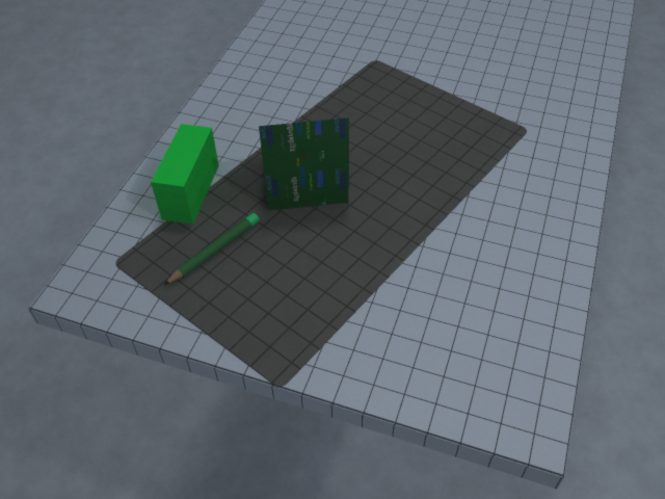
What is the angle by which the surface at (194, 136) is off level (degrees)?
0°
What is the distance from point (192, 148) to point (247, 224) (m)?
0.10 m
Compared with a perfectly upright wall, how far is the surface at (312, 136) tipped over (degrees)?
0°
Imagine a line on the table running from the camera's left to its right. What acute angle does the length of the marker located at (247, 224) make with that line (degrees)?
47°
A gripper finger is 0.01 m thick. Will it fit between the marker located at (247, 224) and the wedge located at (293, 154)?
Yes
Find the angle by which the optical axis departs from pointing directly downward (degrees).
40°
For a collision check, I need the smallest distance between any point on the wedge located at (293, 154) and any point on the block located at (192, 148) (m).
0.05 m
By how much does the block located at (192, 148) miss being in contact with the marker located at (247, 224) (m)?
0.04 m
